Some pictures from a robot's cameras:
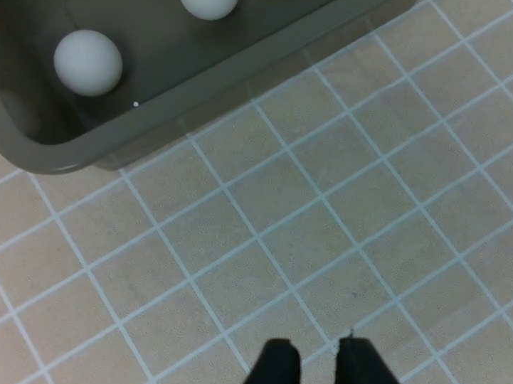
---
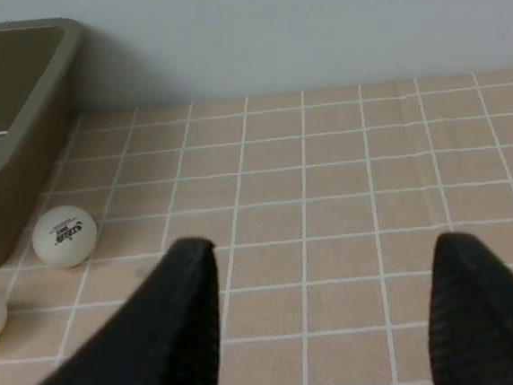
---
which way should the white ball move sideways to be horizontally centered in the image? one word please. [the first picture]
Right

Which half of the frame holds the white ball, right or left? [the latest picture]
Left

